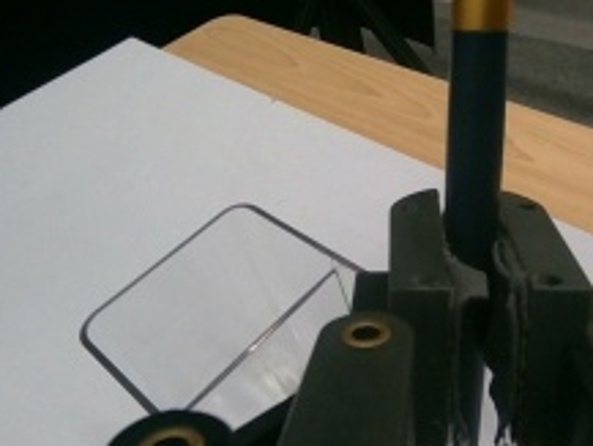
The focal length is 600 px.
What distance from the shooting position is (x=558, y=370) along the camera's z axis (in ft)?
0.23

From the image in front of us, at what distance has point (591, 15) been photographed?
5.276ft

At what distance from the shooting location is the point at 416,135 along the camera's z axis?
397mm

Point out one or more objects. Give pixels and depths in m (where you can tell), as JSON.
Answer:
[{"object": "pencil", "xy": [474, 162], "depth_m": 0.083}, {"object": "clear box", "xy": [225, 299]}]

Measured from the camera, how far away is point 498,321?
3.09 inches

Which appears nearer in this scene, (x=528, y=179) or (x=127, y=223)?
(x=528, y=179)

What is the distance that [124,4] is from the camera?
1.04m

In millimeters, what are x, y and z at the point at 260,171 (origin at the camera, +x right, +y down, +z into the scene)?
(-20, -32, 376)

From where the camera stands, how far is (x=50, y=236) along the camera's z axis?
0.38 m

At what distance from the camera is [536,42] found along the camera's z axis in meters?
1.61

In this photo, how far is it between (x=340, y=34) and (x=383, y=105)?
1157 millimetres

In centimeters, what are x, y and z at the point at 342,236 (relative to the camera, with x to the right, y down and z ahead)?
(2.6, 0.7, 31.7)

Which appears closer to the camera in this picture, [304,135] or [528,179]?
[528,179]

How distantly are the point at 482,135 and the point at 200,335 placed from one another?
0.14 m

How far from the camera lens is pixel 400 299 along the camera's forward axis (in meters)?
0.08

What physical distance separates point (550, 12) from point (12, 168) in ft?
5.56

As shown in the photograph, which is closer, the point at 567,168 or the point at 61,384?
the point at 61,384

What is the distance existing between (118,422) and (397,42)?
129.0cm
